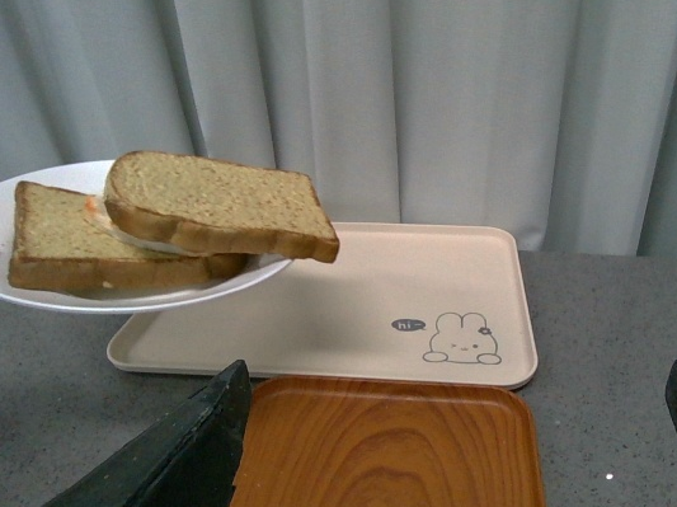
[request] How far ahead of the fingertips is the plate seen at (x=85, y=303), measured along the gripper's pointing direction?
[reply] ~16.2 cm
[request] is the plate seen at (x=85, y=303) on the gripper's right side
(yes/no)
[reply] no
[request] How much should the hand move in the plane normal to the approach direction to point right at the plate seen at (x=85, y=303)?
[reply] 19.5 cm to the left; 9.8 cm down
